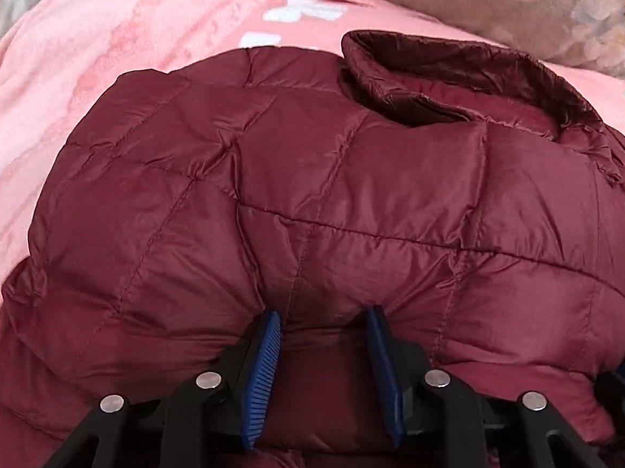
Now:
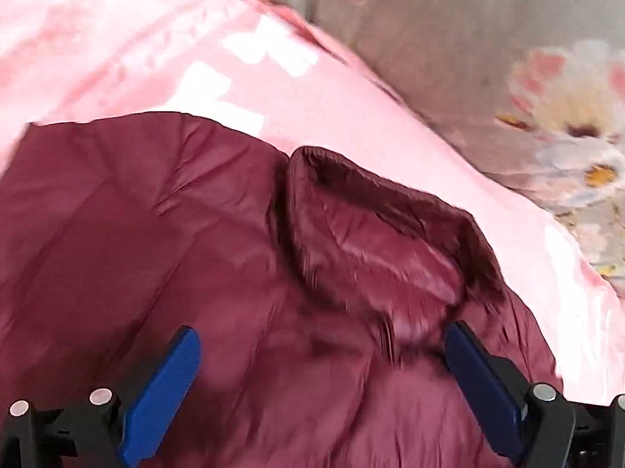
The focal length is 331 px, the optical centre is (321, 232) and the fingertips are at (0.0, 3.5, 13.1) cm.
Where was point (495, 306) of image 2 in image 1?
[592, 126]
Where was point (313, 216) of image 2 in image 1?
[375, 68]
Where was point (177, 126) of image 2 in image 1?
[243, 54]
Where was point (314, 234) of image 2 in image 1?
[382, 77]
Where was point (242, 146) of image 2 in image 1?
[301, 52]
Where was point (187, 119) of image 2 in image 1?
[250, 50]
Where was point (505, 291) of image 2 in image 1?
[598, 117]
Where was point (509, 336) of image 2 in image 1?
[623, 161]
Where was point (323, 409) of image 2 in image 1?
[439, 172]
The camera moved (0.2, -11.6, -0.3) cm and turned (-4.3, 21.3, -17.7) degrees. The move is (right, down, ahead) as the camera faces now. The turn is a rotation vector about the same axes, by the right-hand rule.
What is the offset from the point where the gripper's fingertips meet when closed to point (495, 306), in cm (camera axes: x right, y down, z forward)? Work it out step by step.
Same point in image 1: (592, 126)
Lens distortion: too large to triangulate
Depth ≈ 27.6 cm
Right of the camera ≈ 16.5 cm
Down from the camera ≈ 6.9 cm
From the fingertips = (right, down, depth) - fingertips = (16.5, 6.9, 27.6) - (0.0, 3.5, 13.1) = (16.5, 3.4, 14.5) cm
If I closed now, would that point be between the fingertips? no
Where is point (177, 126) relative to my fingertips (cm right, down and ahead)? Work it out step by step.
Same point in image 1: (243, 54)
Lens distortion: too large to triangulate
Depth ≈ 19.7 cm
Right of the camera ≈ -9.5 cm
Down from the camera ≈ -7.1 cm
From the fingertips = (right, down, depth) - fingertips = (-9.5, -7.1, 19.7) - (0.0, 3.5, 13.1) = (-9.5, -10.6, 6.6) cm
If I closed now, would that point be between the fingertips? no
